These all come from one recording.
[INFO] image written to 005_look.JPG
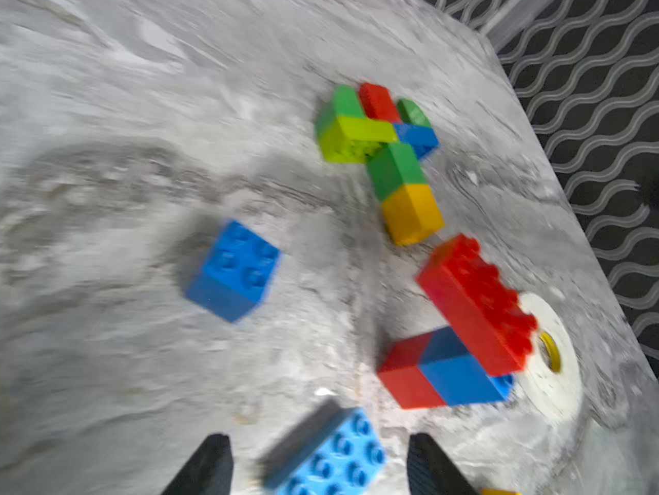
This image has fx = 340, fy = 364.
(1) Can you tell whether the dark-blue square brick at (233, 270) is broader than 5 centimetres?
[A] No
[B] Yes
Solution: A
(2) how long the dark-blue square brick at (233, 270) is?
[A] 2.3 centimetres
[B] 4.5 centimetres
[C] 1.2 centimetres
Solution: B
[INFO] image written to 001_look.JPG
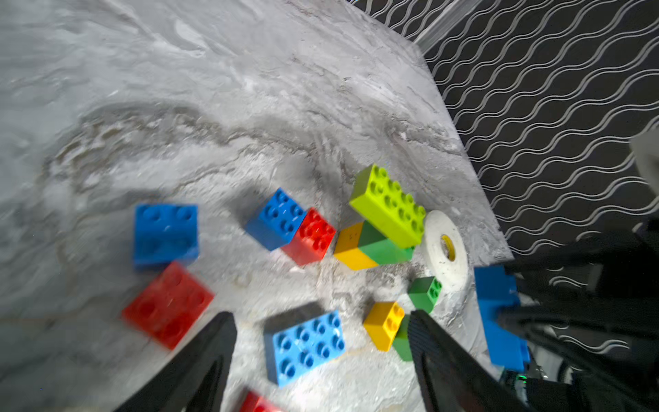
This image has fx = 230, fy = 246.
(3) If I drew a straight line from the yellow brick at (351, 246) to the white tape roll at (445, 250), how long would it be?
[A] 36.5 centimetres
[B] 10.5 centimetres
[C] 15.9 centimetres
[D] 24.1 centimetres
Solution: D
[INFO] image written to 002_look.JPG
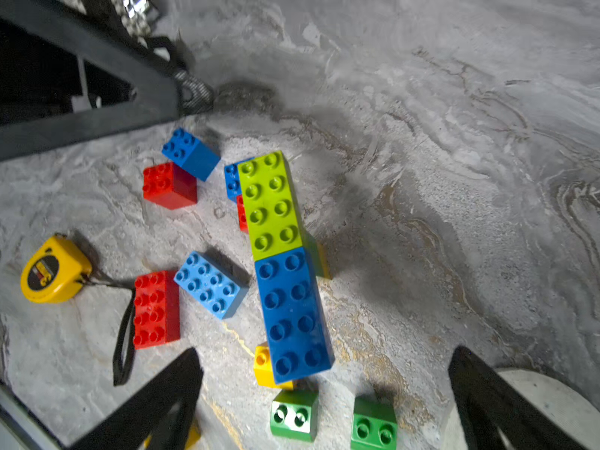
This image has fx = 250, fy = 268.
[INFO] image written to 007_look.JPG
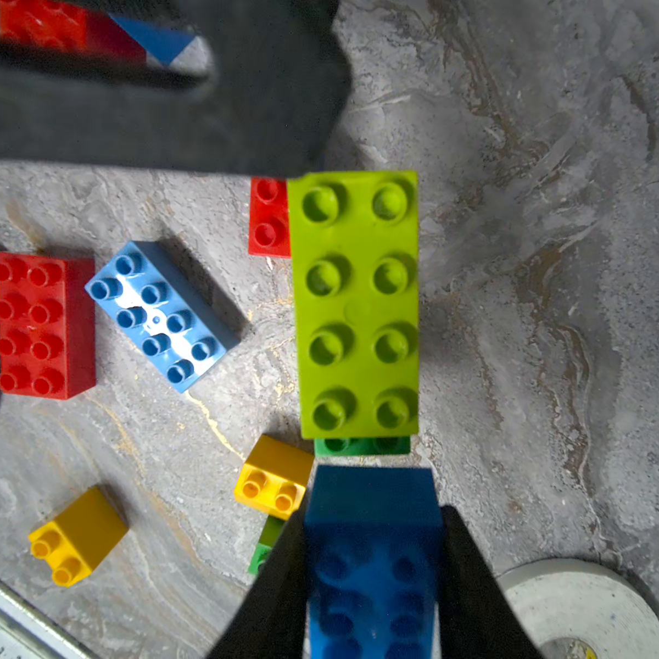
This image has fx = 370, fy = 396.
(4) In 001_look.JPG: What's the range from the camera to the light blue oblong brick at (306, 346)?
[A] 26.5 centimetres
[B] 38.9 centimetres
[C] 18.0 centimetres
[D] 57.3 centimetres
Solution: C
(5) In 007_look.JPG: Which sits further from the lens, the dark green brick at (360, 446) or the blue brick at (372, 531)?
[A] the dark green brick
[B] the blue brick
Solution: A
